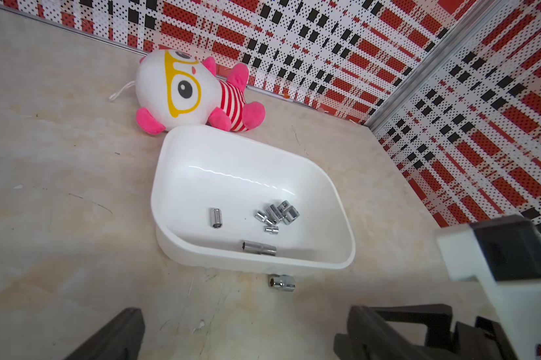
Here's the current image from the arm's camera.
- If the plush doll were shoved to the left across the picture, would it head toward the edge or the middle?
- The edge.
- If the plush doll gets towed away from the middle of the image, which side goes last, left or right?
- Right.
